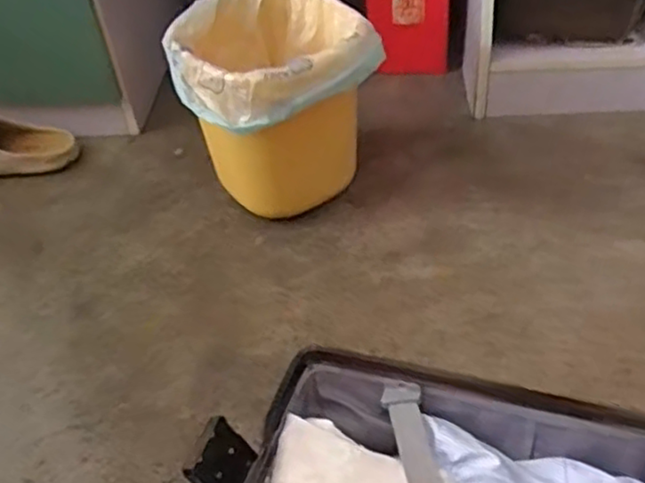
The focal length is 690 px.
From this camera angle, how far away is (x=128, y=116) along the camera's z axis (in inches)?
43.21

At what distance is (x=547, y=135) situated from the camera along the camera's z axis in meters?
0.988

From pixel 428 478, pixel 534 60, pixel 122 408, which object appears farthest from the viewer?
pixel 534 60

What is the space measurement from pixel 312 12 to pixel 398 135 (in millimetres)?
221

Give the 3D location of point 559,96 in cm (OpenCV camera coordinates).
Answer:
(35.5, -21.7, 101.8)

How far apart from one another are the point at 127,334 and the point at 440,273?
0.367 m

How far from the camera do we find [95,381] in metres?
0.749

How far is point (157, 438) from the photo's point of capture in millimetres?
687

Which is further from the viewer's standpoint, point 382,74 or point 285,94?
point 382,74

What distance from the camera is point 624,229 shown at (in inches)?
32.94

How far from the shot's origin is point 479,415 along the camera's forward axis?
22.38 inches

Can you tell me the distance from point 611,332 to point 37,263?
68.9 centimetres

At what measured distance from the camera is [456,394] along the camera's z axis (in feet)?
1.885

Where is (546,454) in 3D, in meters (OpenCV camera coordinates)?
(0.185, 0.175, 0.556)

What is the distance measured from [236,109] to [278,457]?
0.392m

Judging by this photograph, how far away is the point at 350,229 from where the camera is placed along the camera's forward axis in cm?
87.8

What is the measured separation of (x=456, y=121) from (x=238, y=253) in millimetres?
404

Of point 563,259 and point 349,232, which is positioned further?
point 349,232

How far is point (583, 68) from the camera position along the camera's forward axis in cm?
100.3

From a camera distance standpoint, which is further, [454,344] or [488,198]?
[488,198]

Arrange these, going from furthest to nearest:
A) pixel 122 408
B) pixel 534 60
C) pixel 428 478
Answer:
pixel 534 60 > pixel 122 408 > pixel 428 478

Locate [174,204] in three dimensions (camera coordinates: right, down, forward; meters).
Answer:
(-0.213, -0.054, 1.001)

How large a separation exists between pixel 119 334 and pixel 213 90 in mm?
296
